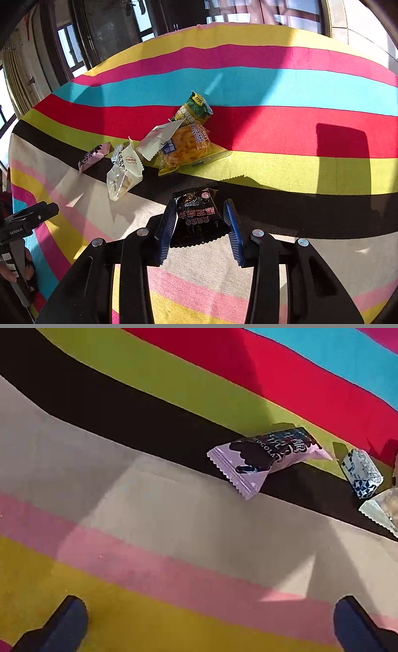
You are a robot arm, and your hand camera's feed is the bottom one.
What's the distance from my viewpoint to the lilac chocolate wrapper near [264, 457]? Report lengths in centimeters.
17.3 cm
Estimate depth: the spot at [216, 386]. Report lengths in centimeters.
21.2 cm
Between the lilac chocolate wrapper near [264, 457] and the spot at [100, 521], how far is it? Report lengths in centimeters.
9.9 cm
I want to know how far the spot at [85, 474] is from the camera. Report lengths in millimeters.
159 mm
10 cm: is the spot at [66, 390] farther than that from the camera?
yes
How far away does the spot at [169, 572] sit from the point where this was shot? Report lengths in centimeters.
13.1 cm
